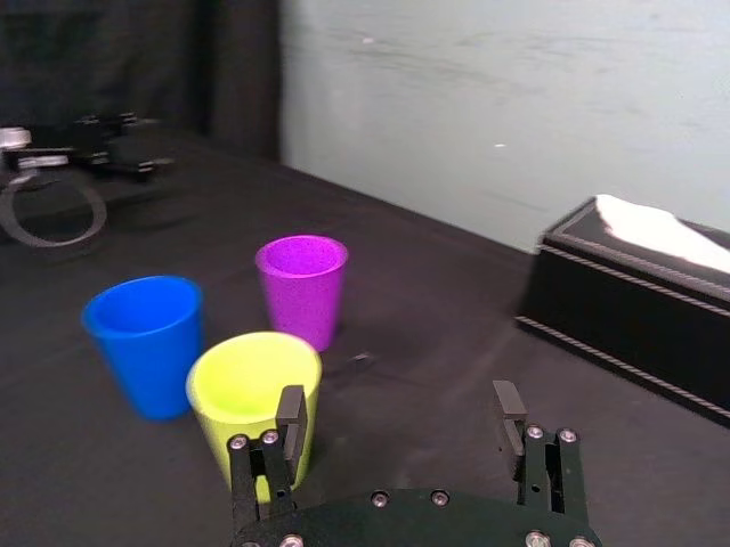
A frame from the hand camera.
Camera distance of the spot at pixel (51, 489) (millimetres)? Around 256mm.
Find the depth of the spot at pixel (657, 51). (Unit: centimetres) Around 58.1cm.
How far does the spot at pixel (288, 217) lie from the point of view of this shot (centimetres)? Around 58.6cm.
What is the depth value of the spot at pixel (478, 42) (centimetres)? Around 73.5cm.
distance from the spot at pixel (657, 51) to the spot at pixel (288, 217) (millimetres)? Around 529mm.
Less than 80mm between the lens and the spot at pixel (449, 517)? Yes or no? No.
